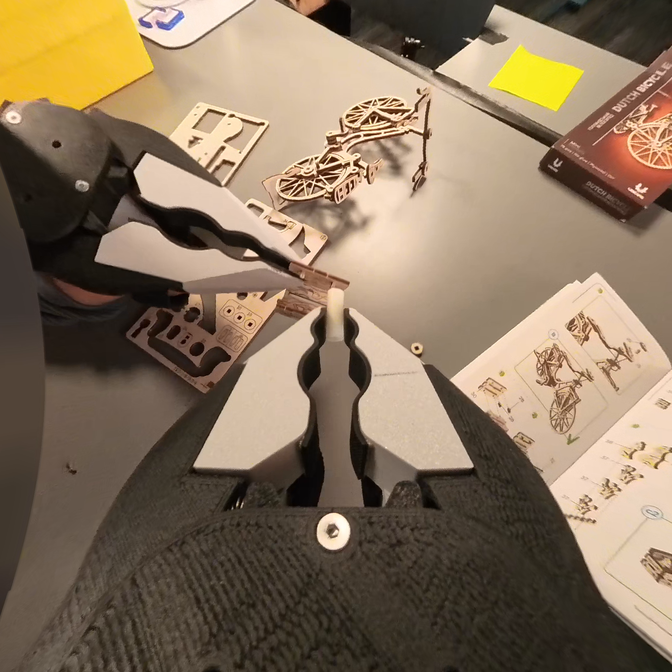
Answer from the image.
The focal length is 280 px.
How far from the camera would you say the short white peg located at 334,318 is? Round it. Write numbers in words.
fifteen centimetres
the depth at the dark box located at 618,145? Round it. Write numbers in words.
twenty-five centimetres
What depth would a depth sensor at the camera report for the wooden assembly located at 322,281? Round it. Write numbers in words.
sixteen centimetres
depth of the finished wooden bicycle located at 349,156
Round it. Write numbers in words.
twenty-five centimetres
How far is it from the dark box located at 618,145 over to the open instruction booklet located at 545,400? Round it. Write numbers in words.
twenty-five centimetres
